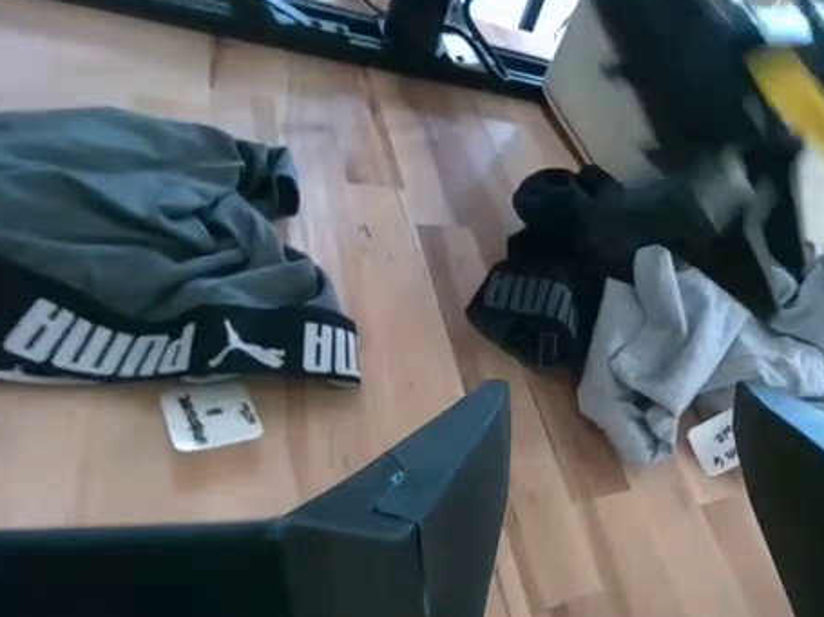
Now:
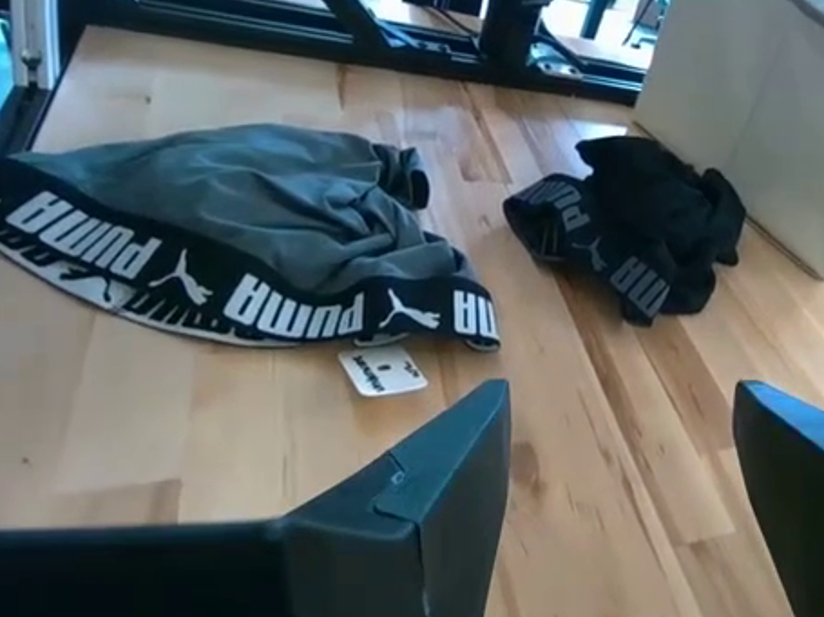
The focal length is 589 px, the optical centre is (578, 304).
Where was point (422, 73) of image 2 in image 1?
[316, 54]
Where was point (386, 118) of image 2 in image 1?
[265, 105]
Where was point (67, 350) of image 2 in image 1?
out of view
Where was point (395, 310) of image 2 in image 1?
[230, 346]
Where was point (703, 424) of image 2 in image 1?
[583, 468]
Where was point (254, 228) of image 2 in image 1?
[55, 244]
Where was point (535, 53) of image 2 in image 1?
[446, 41]
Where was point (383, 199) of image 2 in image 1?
[237, 208]
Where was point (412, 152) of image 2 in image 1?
[282, 152]
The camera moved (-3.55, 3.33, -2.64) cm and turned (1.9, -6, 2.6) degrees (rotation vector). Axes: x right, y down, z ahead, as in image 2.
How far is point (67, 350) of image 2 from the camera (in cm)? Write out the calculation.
Same point in image 1: out of view, so can't triangulate
Depth by eye ≈ 27.9 cm
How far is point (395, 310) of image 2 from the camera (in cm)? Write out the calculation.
Same point in image 1: (230, 346)
Lens distortion: small
With the camera's turn undone = (230, 346) rotated by (-1.9, 6, -2.6) degrees = (310, 377)
Shift in x = 310 - 395 = -85 px
Pixels from centre = 310 - 578 = -268 px
Depth = (focal length × move right - pixels from centre × move ahead) / shift = (589 × (-3.55) - (-268) × (-2.64)) / (-85) = (-2090.95 - 707.52) / (-85) = -2798.47 / (-85) = 32.9 cm
